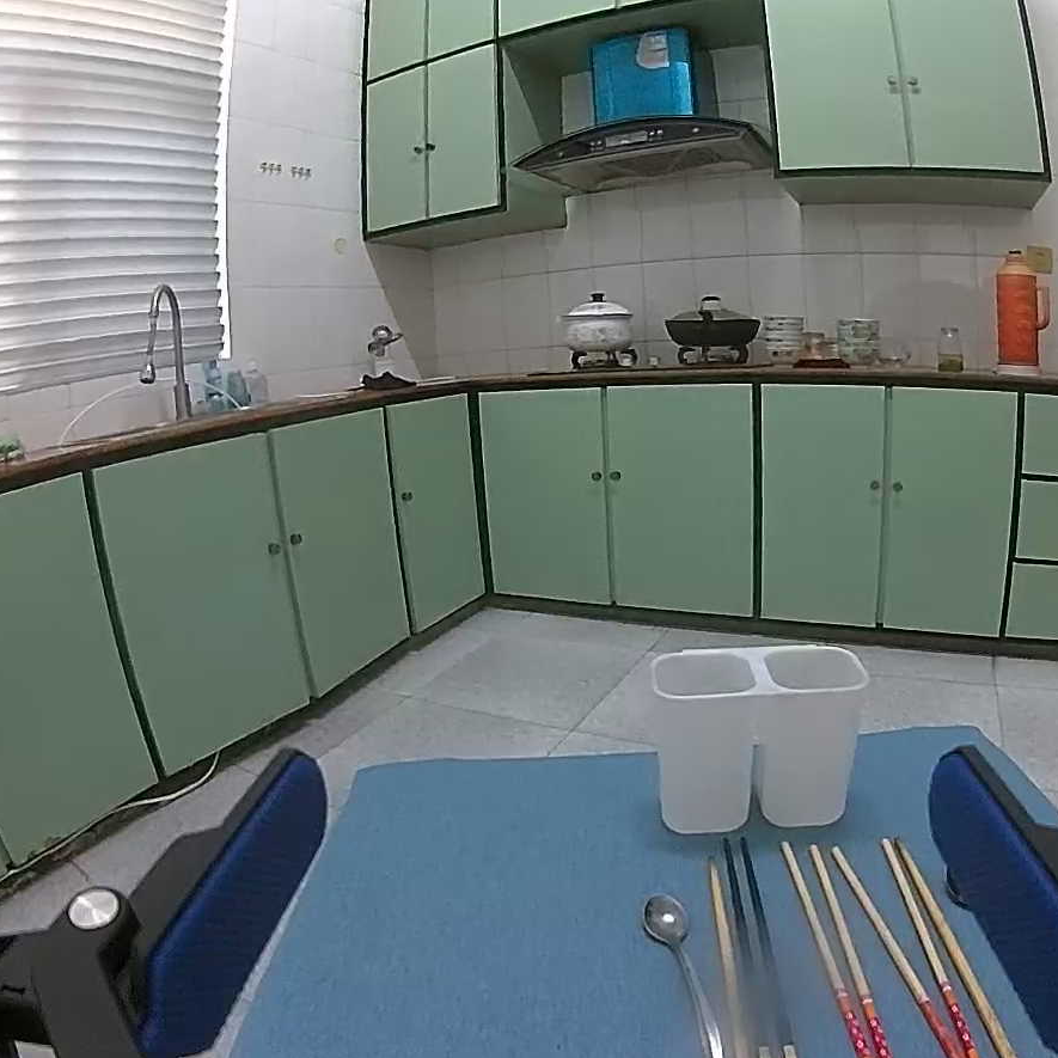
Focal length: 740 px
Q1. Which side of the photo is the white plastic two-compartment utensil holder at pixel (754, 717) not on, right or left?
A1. left

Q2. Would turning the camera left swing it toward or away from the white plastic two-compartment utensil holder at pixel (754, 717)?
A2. away from

